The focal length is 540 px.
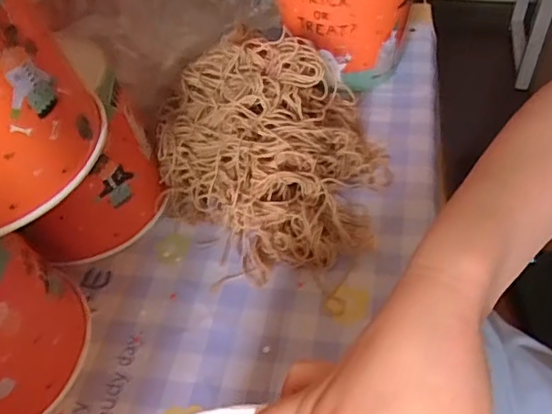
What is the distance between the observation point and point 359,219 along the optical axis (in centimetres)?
48.1

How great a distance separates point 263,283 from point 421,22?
1.426 feet

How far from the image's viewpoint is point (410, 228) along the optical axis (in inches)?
18.60

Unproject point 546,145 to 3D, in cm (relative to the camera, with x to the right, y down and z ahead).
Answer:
(12.8, -2.9, 25.0)

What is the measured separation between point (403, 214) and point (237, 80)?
0.638 ft

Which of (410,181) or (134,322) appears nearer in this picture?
(134,322)

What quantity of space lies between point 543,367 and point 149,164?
0.416 meters

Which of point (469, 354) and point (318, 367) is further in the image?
point (318, 367)

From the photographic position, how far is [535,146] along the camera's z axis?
25.0cm

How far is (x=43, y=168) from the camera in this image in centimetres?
33.0

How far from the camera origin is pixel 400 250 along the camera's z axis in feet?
1.504

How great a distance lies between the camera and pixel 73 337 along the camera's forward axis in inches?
16.40

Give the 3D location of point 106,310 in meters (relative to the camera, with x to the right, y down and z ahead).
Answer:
(-0.137, 0.084, 0.451)

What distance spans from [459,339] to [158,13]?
1.672 feet

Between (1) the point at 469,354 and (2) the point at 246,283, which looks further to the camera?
(2) the point at 246,283

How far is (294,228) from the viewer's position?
45.1cm

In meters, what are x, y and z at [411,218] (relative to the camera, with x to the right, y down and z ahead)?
(0.122, 0.010, 0.481)

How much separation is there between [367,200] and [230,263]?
13.9 cm

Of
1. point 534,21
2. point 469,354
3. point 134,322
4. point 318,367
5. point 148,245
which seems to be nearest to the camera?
point 469,354

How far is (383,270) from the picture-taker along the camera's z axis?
44.9 centimetres

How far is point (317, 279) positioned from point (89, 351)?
0.185 meters

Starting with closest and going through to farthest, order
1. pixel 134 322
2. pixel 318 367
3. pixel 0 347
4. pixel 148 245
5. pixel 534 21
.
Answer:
pixel 318 367 < pixel 0 347 < pixel 134 322 < pixel 148 245 < pixel 534 21

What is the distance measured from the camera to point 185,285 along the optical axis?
0.460 m
